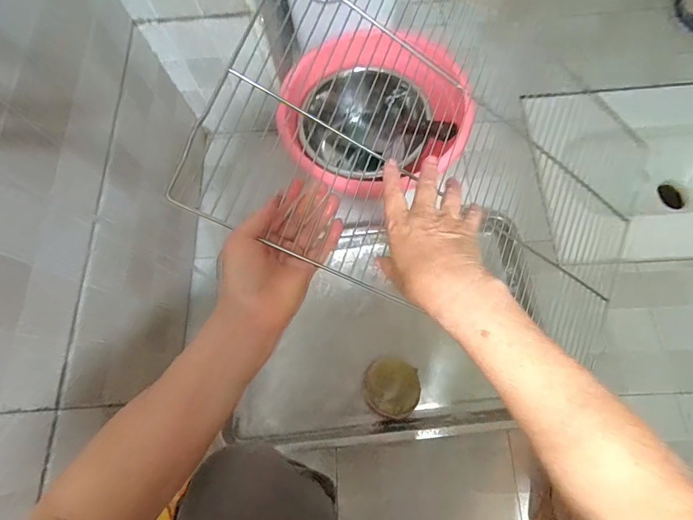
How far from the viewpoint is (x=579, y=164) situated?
76.7 cm

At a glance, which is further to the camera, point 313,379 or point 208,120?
point 208,120

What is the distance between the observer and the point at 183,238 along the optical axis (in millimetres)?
706

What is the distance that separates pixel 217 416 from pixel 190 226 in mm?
490

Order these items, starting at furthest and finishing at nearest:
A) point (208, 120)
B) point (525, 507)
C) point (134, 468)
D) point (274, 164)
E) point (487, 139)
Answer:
1. point (274, 164)
2. point (208, 120)
3. point (487, 139)
4. point (525, 507)
5. point (134, 468)

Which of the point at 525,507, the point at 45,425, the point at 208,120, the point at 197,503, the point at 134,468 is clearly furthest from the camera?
the point at 208,120

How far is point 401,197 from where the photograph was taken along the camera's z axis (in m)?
0.35

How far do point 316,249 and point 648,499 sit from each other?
0.955 feet

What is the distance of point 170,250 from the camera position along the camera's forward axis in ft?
2.21

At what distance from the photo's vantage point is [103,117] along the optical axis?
53.6cm

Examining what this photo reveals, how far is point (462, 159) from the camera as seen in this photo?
73.7 centimetres

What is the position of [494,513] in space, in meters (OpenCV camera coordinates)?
(0.244, 0.418, 0.623)

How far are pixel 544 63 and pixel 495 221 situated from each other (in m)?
0.66

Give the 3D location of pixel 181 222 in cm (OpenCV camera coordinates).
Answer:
(-30.5, -6.9, 70.3)

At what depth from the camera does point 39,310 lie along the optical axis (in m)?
0.42

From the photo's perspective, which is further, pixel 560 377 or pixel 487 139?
pixel 487 139

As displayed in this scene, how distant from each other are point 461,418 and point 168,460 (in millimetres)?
512

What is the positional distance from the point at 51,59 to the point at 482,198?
69.0 centimetres

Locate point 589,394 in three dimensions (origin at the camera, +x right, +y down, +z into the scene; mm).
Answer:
(154, 86, 240)

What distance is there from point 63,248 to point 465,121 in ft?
2.26

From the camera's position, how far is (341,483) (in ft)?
2.08

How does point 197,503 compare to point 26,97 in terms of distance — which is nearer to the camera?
point 197,503

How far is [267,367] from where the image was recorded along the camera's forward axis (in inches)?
27.80
